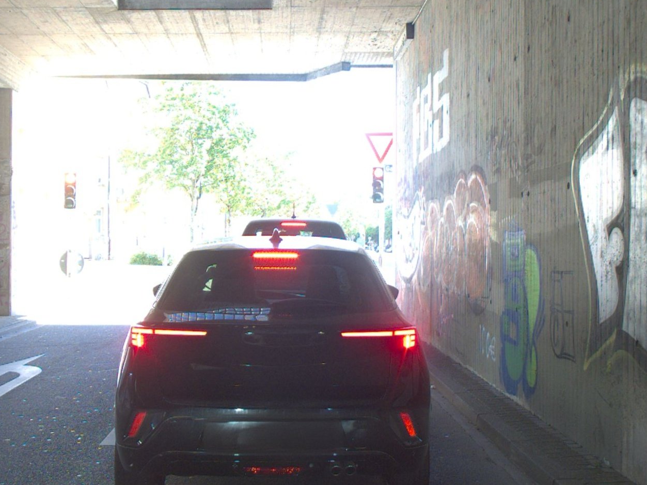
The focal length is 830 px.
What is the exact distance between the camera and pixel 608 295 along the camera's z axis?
5646 millimetres

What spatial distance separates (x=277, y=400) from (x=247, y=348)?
11.8 inches

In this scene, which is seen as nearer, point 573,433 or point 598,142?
point 598,142

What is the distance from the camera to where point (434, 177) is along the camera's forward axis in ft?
39.1

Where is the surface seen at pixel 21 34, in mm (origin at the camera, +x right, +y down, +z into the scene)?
(-4988, -3290, 13735)

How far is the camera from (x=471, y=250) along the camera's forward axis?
9759 mm

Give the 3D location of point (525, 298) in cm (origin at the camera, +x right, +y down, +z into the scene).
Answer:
(184, 49, 760)

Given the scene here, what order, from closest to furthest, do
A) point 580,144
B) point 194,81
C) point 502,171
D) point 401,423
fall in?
point 401,423 < point 580,144 < point 502,171 < point 194,81

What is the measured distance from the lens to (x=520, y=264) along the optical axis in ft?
25.3

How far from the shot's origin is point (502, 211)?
8399mm

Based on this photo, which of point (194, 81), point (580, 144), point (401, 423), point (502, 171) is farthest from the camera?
point (194, 81)

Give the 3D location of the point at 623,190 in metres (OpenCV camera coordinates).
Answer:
(1.99, -0.33, 5.55)

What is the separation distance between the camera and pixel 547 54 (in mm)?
6989

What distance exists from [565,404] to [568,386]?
6.6 inches

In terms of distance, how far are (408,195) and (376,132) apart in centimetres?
557

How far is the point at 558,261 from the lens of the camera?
6692 millimetres

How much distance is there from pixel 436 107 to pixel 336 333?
791 centimetres

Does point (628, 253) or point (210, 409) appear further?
point (628, 253)

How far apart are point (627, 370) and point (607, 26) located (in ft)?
7.27

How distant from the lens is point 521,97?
300 inches

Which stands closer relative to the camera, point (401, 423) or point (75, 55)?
point (401, 423)

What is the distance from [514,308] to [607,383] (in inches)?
90.9

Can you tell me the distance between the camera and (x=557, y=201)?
22.0 feet
